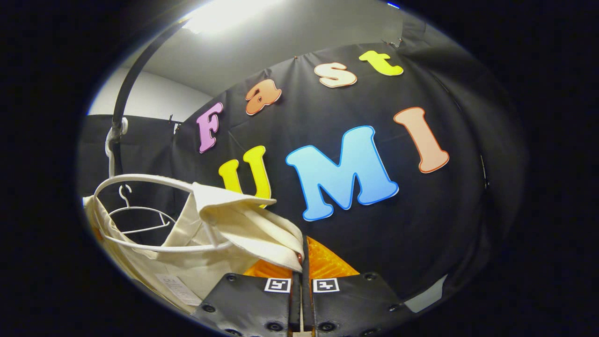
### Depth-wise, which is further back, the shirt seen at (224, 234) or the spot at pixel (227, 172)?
the spot at pixel (227, 172)

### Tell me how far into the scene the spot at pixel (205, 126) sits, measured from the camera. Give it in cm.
about 77 centimeters

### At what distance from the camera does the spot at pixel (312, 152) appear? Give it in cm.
about 54 centimeters

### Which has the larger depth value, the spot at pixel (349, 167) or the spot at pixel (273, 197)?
the spot at pixel (273, 197)

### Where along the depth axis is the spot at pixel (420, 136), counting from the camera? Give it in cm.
about 43 centimeters

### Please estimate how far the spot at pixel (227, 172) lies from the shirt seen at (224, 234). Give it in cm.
about 66 centimeters

